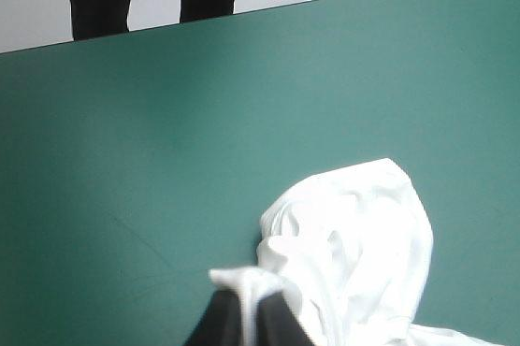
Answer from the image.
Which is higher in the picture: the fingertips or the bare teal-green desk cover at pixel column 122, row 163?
the bare teal-green desk cover at pixel column 122, row 163
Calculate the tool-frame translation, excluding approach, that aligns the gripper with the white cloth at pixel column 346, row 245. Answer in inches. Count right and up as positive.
[3.5, -4.4]
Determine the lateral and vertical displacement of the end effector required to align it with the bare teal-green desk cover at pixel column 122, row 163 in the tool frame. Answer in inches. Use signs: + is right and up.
[-5.1, -2.4]
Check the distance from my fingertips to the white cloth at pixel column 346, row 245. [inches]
12.1
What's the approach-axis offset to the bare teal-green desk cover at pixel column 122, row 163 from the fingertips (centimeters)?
36.3
